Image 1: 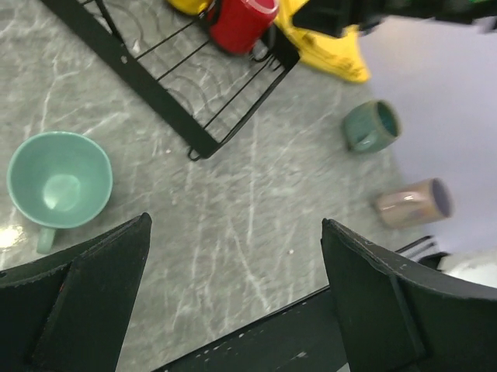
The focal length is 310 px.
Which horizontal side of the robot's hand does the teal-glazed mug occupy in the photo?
left

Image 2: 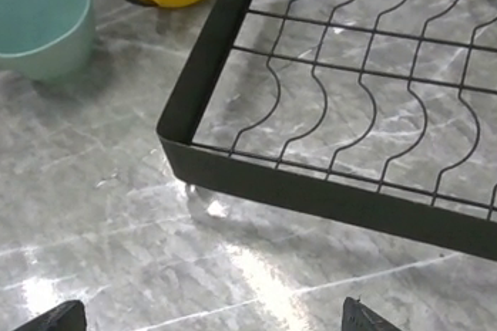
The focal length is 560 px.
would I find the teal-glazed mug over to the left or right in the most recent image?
left

